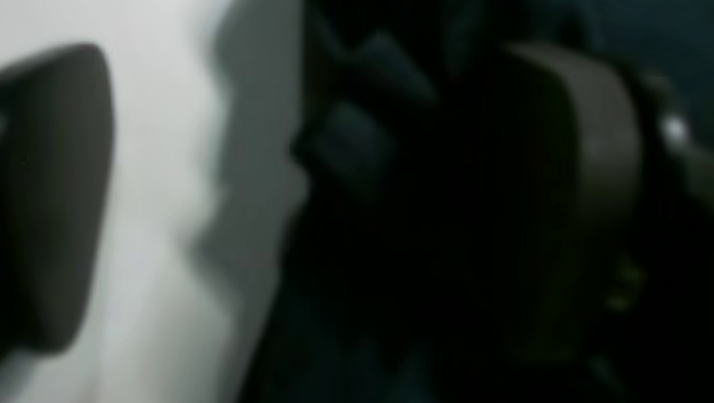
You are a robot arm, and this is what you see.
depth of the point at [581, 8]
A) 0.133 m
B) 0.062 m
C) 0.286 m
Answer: A
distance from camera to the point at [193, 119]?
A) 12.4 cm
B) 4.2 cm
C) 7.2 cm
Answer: A
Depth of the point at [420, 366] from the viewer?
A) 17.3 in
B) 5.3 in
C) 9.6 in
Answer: B
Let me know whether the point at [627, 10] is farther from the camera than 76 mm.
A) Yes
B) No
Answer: A
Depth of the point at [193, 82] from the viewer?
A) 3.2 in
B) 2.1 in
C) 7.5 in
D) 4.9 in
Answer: D
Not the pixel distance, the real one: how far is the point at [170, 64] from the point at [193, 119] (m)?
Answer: 0.010 m
